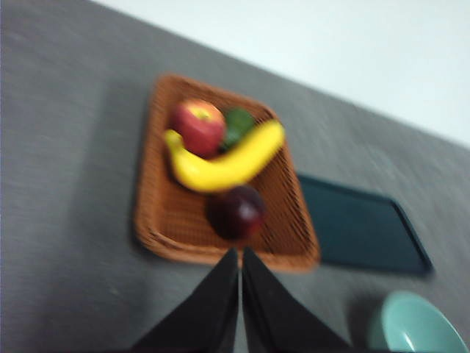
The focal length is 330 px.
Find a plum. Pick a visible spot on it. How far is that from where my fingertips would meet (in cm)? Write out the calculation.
Where the fingertips would meet: at (243, 257), depth ≈ 12.3 cm
Plum: at (235, 212), depth ≈ 35.4 cm
Ahead = object depth - fingertip depth = 35.4 - 12.3 = 23.1 cm
Right of the fingertips ≈ -0.6 cm
Down from the fingertips ≈ 0.8 cm
Distance = √(ahead² + right² + down²) = √(23.1² + (-0.6)² + 0.8²) = 23.1 cm
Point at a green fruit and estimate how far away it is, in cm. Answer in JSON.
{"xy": [239, 121], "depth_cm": 46.0}
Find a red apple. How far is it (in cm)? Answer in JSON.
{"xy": [199, 125], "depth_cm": 39.6}
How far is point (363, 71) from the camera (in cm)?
82.1
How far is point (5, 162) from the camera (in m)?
0.341
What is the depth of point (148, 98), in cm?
51.3
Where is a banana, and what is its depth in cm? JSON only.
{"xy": [224, 164], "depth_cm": 40.5}
